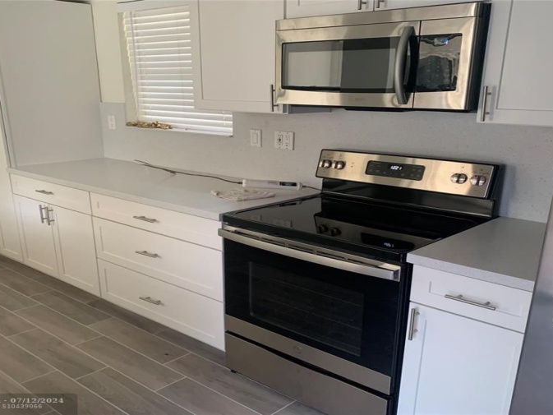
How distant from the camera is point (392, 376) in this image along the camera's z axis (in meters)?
1.65

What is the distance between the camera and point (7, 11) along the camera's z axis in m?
3.15

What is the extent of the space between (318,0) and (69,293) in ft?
8.40

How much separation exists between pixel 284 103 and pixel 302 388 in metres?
1.27

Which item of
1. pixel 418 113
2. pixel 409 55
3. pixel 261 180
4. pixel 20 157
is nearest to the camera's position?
pixel 409 55

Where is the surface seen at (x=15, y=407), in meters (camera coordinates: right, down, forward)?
(-1.17, 0.89, 2.06)

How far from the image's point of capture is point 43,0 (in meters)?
3.30

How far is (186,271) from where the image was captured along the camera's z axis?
2345 millimetres

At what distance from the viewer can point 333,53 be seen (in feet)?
6.22

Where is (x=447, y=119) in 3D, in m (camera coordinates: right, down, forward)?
(0.76, -0.39, 2.01)

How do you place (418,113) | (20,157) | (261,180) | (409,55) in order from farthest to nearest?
(20,157) → (261,180) → (418,113) → (409,55)

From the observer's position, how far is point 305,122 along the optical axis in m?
2.50

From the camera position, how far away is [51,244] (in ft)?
10.5

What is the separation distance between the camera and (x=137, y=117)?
3484 millimetres

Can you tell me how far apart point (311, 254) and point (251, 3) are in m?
1.24

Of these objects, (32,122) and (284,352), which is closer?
(284,352)

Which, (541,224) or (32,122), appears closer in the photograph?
(541,224)

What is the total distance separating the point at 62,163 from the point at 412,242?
2.83 m

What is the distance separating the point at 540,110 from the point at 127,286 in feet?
7.47

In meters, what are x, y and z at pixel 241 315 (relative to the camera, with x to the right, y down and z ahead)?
(-0.16, 0.50, 2.11)

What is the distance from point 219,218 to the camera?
6.88 feet

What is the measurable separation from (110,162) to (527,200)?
9.49 ft

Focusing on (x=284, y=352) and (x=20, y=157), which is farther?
(x=20, y=157)
